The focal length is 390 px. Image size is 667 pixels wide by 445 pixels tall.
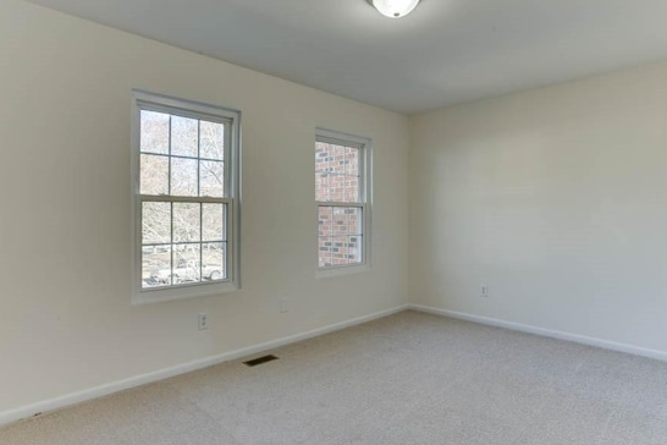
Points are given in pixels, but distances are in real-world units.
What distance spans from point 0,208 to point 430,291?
13.8 feet

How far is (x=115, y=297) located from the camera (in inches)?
101

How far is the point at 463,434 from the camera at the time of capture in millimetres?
2139

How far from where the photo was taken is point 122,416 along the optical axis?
7.35 ft

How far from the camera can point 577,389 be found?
8.97 ft

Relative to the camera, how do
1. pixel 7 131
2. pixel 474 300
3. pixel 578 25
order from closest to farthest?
pixel 7 131 → pixel 578 25 → pixel 474 300

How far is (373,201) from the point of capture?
451cm

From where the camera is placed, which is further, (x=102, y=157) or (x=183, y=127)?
(x=183, y=127)

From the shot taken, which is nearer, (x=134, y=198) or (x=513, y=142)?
(x=134, y=198)

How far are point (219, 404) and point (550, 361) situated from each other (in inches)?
103

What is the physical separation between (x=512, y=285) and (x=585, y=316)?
679 millimetres

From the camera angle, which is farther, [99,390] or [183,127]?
[183,127]

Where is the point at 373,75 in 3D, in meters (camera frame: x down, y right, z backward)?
(-1.33, 0.35, -3.53)

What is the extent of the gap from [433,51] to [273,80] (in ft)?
4.56

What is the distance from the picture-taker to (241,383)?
272 centimetres

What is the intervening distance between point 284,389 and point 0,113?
2422 millimetres

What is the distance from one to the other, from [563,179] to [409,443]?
2983 millimetres

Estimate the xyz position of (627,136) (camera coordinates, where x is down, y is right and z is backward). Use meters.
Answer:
(-0.75, 2.53, -3.49)

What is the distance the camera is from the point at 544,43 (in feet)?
9.64

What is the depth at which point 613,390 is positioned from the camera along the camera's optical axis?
272 cm

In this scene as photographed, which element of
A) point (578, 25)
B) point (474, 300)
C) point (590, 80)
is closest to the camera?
point (578, 25)

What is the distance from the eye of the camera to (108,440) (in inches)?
78.5

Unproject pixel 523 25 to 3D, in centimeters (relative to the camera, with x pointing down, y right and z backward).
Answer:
(-132, 126, -265)
